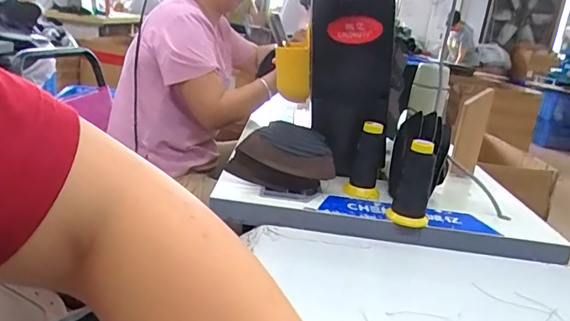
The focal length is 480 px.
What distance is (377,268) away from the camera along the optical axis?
58.2 cm

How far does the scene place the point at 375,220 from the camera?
68.9 cm

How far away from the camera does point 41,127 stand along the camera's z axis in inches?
8.47

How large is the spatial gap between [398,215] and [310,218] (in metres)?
0.129

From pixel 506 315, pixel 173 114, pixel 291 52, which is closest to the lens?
pixel 506 315

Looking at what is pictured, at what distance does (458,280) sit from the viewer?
23.07 inches

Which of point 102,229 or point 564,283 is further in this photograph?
point 564,283

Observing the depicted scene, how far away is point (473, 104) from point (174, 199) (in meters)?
0.787

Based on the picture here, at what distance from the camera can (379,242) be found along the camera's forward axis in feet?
2.134

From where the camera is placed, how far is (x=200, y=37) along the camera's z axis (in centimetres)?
104.3

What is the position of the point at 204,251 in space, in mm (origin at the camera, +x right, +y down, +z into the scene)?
(-37, 42, 222)

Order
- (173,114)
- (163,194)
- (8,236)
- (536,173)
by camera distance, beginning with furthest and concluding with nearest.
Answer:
(536,173) → (173,114) → (163,194) → (8,236)

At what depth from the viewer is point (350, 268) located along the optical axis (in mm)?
578

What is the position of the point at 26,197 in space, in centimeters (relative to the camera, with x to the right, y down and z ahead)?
(-10.8, 1.6, 20.0)

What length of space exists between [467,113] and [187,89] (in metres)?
0.603

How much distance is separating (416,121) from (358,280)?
341 millimetres

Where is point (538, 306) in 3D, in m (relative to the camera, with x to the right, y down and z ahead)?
(0.294, 0.169, 0.556)

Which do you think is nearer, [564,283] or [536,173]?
[564,283]

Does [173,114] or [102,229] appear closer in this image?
[102,229]

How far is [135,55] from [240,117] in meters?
0.273

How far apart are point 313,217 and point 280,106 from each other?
0.600 metres

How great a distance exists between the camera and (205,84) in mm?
1088

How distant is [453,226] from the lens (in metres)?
0.707
